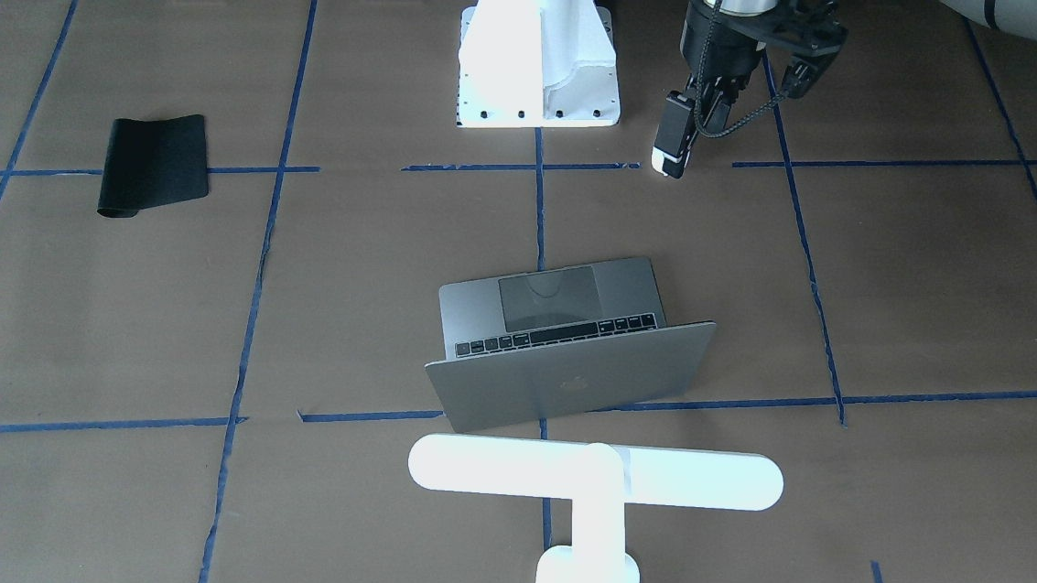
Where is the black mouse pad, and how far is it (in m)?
(157, 161), 0.970 m
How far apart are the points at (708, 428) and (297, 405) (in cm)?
53.9
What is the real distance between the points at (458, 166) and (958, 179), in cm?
80.6
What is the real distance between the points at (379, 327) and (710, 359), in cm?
46.2
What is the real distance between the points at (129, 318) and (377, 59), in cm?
56.3
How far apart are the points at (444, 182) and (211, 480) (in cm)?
51.8
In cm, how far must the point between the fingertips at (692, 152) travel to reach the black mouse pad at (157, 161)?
82.8
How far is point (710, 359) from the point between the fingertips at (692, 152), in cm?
31.1
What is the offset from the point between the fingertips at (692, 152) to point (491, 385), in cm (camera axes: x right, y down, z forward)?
-21.7, 25.0, 1.3
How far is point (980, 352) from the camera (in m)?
0.898
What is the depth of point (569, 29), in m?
0.974
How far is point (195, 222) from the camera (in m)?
0.928
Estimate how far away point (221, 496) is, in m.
0.776
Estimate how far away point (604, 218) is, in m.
0.965
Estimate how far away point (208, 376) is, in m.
0.838
